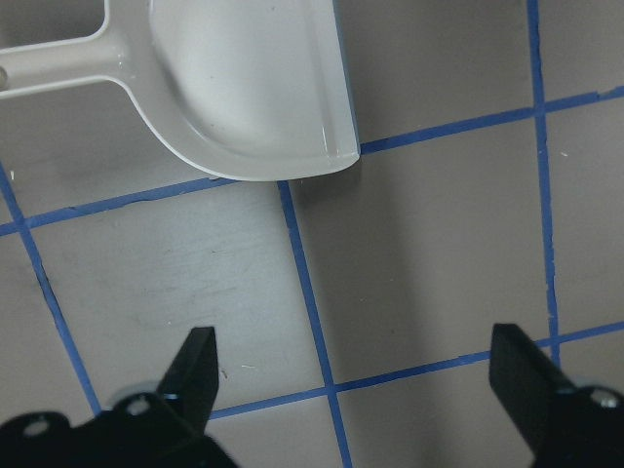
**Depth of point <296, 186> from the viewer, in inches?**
approximately 16 in

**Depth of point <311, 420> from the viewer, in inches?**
approximately 18 in

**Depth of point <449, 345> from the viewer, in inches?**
approximately 17 in

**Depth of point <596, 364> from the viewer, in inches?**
approximately 18 in

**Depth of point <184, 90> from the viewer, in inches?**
approximately 15 in

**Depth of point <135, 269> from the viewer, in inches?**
approximately 16 in

